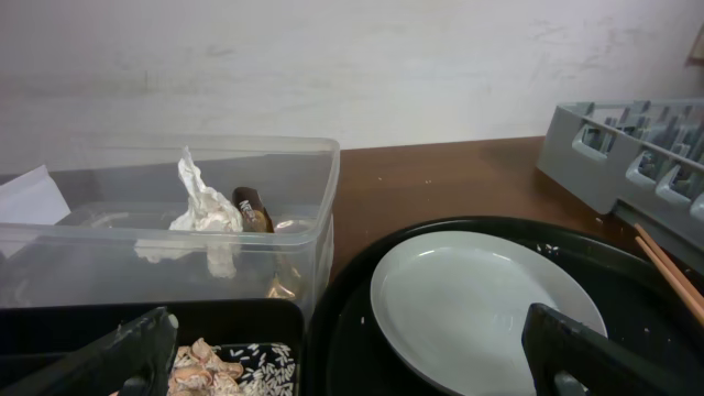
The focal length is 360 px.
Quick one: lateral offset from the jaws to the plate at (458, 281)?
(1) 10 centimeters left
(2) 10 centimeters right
(2)
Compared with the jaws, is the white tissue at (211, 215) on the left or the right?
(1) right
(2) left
(2)
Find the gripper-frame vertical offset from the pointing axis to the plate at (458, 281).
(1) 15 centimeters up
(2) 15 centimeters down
(2)
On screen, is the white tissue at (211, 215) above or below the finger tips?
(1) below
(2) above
(2)
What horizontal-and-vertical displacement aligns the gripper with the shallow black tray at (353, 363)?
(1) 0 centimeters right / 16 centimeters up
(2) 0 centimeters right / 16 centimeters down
(2)
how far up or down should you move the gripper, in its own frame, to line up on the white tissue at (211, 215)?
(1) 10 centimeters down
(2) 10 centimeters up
(1)
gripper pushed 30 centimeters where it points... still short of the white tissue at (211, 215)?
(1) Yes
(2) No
(2)
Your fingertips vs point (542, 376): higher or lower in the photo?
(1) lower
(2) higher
(2)
